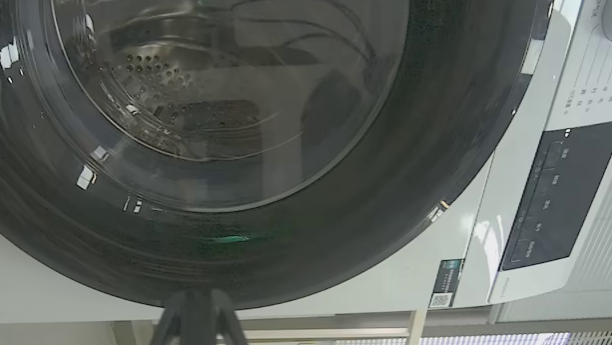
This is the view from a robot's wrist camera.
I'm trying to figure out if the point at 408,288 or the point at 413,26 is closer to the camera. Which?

the point at 413,26

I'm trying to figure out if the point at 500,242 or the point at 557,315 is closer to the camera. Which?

the point at 500,242

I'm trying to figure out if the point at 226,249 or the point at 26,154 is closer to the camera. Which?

the point at 26,154

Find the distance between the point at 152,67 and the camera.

approx. 40.8 cm

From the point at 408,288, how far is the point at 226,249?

approx. 20.9 cm

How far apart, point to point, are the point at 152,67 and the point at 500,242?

approx. 36.8 cm

